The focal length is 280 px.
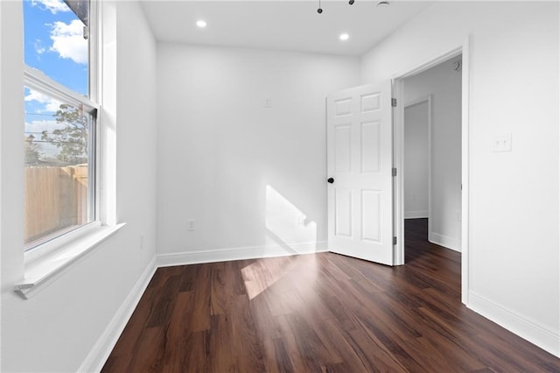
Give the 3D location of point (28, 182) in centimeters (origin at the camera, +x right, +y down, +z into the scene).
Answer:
(-99, -2, 109)

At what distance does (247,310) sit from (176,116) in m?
2.27

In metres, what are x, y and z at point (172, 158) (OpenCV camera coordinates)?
(-1.24, -0.32, 3.22)

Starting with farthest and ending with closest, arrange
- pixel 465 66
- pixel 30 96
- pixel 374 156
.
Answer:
pixel 374 156 → pixel 465 66 → pixel 30 96

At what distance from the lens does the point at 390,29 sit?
3043mm

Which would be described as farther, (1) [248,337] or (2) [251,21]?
(2) [251,21]

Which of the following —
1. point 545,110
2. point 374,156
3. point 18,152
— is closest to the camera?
point 18,152

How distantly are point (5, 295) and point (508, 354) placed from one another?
2.42 m

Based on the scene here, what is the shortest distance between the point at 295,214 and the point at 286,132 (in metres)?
1.05

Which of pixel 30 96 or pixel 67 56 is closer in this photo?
pixel 30 96

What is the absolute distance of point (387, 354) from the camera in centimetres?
164

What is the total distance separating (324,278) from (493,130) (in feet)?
6.20

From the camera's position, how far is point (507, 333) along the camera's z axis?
1.86 meters

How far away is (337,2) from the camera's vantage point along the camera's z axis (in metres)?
2.56

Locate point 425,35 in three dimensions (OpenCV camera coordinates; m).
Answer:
(1.39, -1.44, 2.64)

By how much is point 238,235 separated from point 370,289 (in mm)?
1644

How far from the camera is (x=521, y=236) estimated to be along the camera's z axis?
184cm

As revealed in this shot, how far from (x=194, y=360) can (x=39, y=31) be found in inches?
70.9

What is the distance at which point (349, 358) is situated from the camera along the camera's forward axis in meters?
1.60

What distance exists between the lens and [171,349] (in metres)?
1.69

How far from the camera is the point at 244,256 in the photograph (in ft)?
11.3

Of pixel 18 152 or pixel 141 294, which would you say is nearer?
pixel 18 152

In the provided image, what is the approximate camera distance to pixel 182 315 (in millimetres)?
2094
